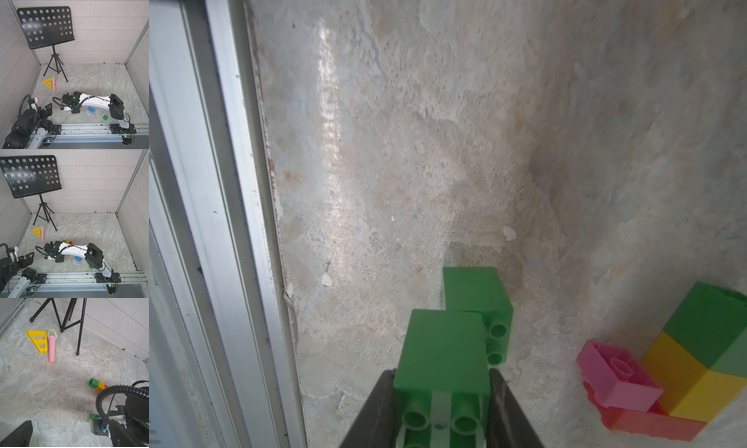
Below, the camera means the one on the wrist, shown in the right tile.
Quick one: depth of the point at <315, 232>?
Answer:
5.4 in.
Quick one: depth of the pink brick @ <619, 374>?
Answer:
6.1 in.
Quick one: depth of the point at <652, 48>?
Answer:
4.9 in.
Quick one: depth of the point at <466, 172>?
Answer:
5.3 in.
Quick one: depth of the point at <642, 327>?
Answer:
7.0 in.
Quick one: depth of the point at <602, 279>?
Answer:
6.4 in.
